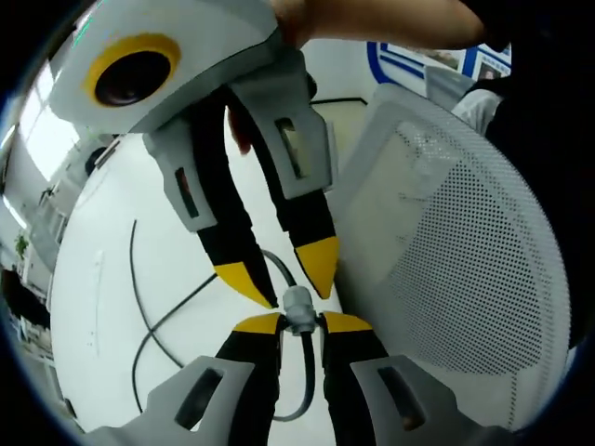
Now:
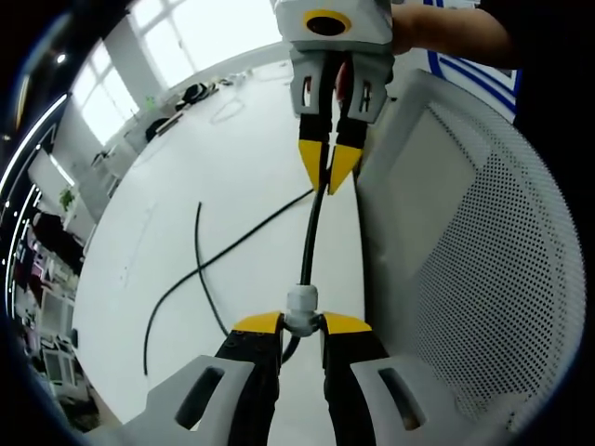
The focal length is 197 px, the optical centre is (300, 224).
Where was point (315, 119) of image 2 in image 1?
moved
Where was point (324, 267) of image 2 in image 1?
hidden
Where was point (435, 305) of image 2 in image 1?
[426, 337]
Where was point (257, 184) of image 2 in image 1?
hidden
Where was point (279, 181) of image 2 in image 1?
hidden
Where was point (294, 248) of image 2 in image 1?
hidden
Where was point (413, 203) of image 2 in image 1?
[388, 237]
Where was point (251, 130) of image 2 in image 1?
hidden
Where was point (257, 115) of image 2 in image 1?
hidden
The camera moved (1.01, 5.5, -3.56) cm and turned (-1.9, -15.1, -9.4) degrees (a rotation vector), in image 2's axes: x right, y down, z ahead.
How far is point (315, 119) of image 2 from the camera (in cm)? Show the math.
Same point in image 1: it moved, so can't triangulate
Estimated depth ~ 14.1 cm
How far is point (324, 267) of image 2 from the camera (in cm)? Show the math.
Same point in image 1: hidden, so can't triangulate
Estimated depth ~ 28.5 cm
